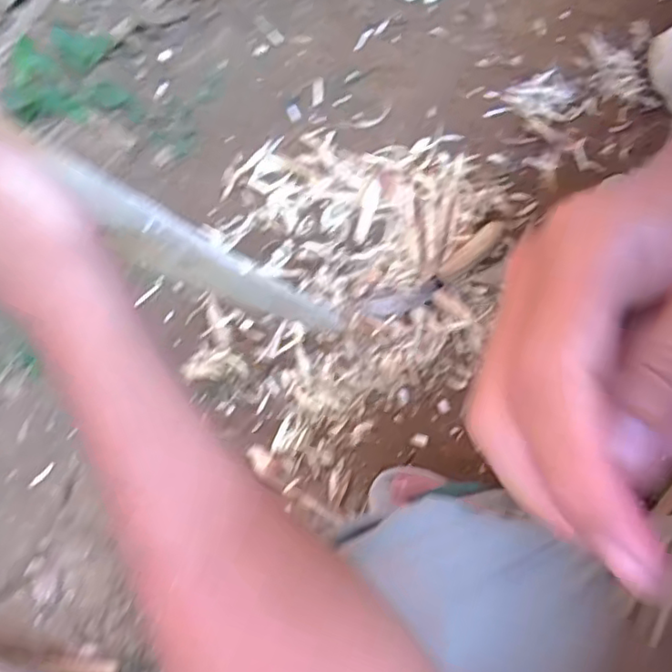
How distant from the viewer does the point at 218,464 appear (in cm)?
27.1

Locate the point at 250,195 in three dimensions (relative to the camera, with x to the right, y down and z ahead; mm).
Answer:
(-104, -185, 824)

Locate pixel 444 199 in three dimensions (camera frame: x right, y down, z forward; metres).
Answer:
(0.138, -0.169, 0.750)

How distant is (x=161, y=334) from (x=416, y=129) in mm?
420

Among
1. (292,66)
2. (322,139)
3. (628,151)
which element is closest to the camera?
(628,151)

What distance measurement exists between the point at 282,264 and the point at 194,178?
0.174m

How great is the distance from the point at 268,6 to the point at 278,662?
35.25 inches

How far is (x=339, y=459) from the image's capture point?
0.766m

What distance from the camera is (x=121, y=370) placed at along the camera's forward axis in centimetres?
26.5

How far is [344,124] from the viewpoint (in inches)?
31.85

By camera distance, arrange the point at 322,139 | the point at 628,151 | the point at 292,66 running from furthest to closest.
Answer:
the point at 292,66 > the point at 322,139 > the point at 628,151

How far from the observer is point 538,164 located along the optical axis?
2.411ft

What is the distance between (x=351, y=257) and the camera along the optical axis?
0.770 meters

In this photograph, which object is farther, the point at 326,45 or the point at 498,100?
the point at 326,45

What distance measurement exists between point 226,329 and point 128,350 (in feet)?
1.733

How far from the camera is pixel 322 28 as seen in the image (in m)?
0.896

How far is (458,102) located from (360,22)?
24.0 cm

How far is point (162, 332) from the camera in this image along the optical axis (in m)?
0.812

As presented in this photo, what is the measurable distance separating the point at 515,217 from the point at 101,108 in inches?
23.04

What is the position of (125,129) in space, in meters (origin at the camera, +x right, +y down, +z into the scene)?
(-0.273, -0.276, 0.864)

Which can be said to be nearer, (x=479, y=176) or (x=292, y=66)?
(x=479, y=176)

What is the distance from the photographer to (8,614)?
0.789 metres

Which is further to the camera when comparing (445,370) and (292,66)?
(292,66)
